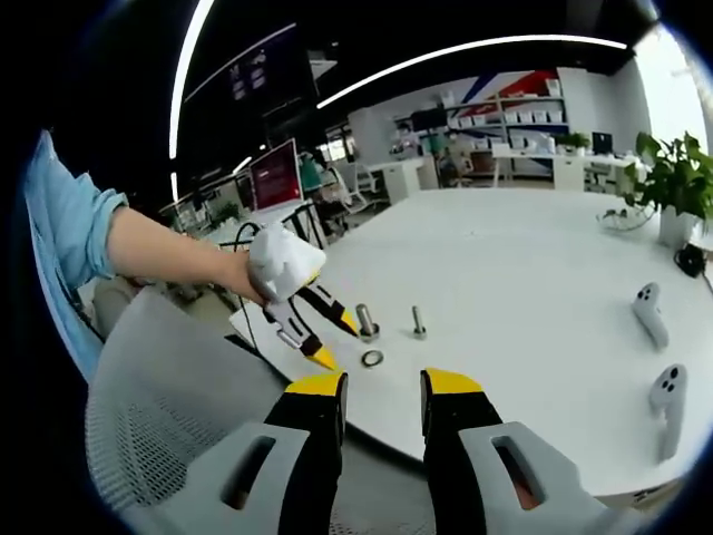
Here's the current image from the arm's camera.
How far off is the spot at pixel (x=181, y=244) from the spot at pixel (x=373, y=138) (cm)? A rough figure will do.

680cm

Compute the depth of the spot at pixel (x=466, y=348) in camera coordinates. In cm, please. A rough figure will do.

32cm

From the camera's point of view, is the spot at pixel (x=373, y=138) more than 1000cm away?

No

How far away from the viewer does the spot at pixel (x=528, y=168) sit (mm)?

4402mm

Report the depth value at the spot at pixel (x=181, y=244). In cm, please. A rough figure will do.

22cm

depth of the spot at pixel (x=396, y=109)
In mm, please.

5548mm

